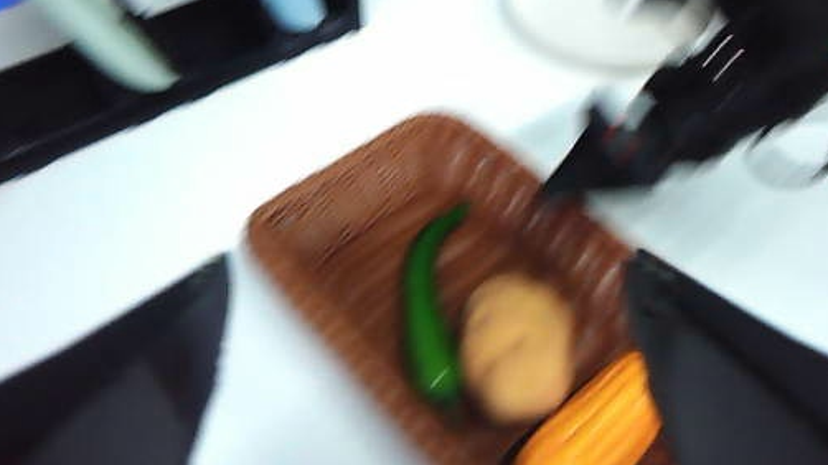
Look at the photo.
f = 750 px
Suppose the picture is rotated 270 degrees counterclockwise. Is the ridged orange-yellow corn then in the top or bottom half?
bottom
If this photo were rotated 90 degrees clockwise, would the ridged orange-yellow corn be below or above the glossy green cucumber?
below
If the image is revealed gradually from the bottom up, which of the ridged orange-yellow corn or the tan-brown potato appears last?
the tan-brown potato
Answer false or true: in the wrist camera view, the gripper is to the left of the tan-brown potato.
true
